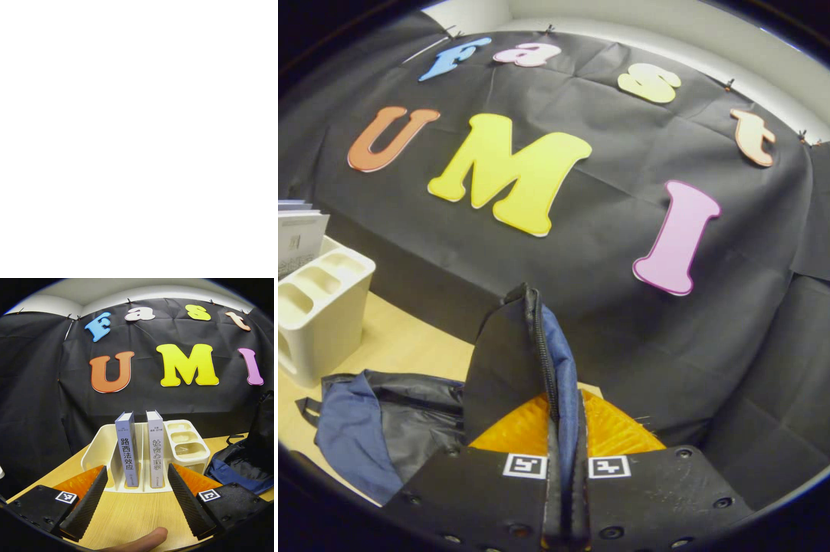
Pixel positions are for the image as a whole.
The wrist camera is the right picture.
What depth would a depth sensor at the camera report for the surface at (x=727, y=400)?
57.3cm
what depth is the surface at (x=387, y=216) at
59.7cm
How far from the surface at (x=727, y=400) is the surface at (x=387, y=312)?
108.1cm
